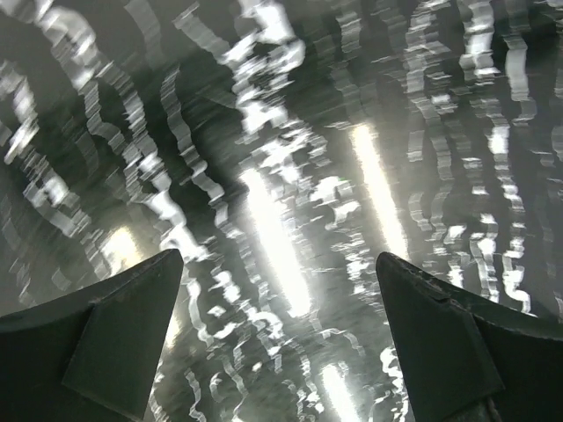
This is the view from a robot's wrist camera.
Q1. Could you estimate how far the surface at column 267, row 126 is from the camera (inches)?
A1. 10.8 inches

Q2. Say how far the surface at column 364, row 240 is from the surface at column 75, row 207. (in inches)
A2. 9.4 inches

Q3. Who's closer to the camera, the surface at column 84, row 29 or the surface at column 235, row 271?
A3. The surface at column 84, row 29

Q4. Which sits in front relative to the camera, the surface at column 75, row 207 or the surface at column 354, row 192?
A4. The surface at column 75, row 207

